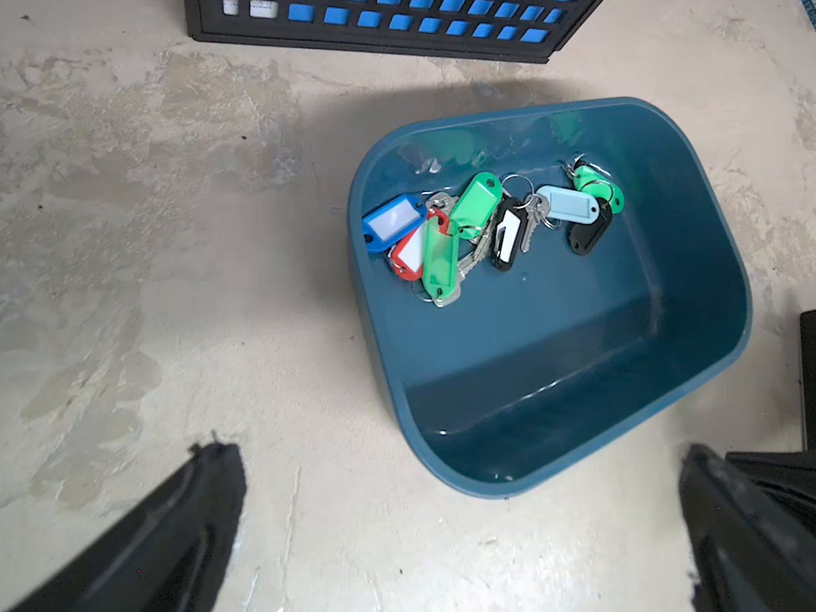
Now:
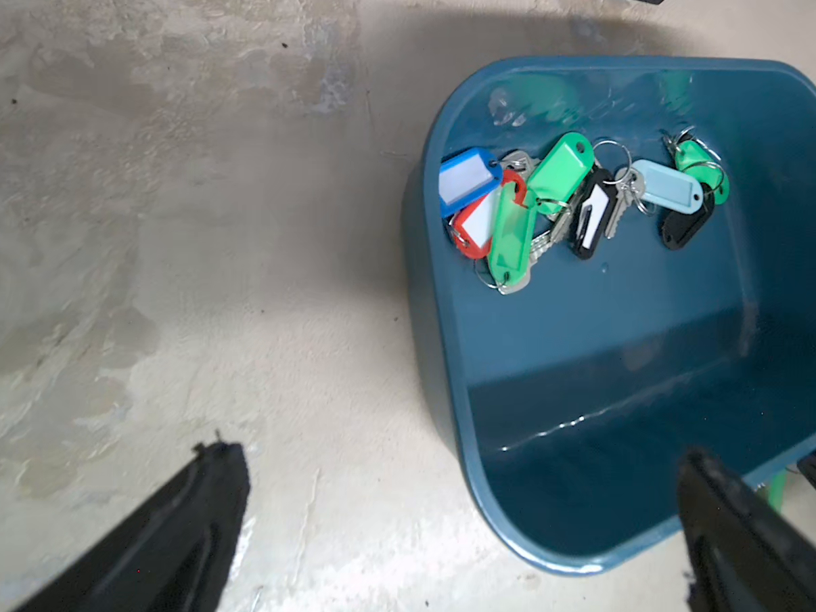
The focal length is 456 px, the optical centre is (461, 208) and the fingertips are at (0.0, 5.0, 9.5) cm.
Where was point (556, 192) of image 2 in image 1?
[474, 220]
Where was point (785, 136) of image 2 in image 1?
[655, 153]
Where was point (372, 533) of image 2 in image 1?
[348, 516]
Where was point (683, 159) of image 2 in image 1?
[580, 180]
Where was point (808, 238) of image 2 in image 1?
[686, 229]
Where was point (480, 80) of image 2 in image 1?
[388, 143]
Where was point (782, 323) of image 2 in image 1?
[680, 304]
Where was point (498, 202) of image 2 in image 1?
[426, 233]
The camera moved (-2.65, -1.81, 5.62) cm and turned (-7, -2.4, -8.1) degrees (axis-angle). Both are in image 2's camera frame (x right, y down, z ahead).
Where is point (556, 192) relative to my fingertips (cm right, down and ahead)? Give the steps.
Same point in image 1: (474, 220)
Lens distortion: small
With the camera's turn undone = (474, 220) rotated by (7, 2.4, 8.1) degrees = (495, 167)
Disparity in x = 495 - 556 = -61 px
Pixels from centre = 495 - 461 = 34 px
Depth = (focal length * move right - pixels from centre * move ahead) / disparity = (456 * (-2.65) - 34 * 5.62) / (-61) = (-1208.4 - 191.08) / (-61) = -1399.48 / (-61) = 22.9 cm
Right of the camera = (x - centre x) * depth / focal length = (556 - 461) * 22.9 / 456 = 4.8 cm
Down from the camera = (y - centre y) * depth / focal length = (192 - 208) * 22.9 / 456 = -0.8 cm
From the fingertips = (right, down, depth) - fingertips = (4.8, -0.8, 22.9) - (0.0, 5.0, 9.5) = (4.8, -5.8, 13.4) cm
Would the fingertips close on that exact spot? no
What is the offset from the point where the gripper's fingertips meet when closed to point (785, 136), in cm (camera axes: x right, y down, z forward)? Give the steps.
Same point in image 1: (655, 153)
Lens distortion: small
With the camera's turn undone = (655, 153) rotated by (7, 2.4, 8.1) degrees = (692, 125)
Disparity in x = 692 - 785 = -93 px
Pixels from centre = 692 - 461 = 231 px
Depth = (focal length * move right - pixels from centre * move ahead) / disparity = (456 * (-2.65) - 231 * 5.62) / (-93) = (-1208.4 - 1298.22) / (-93) = -2506.62 / (-93) = 27.0 cm
Right of the camera ~ 19.3 cm
Down from the camera ~ -4.0 cm
From the fingertips = (right, down, depth) - fingertips = (19.3, -4.0, 27.0) - (0.0, 5.0, 9.5) = (19.3, -9.0, 17.5) cm
Would the fingertips close on that exact spot? no
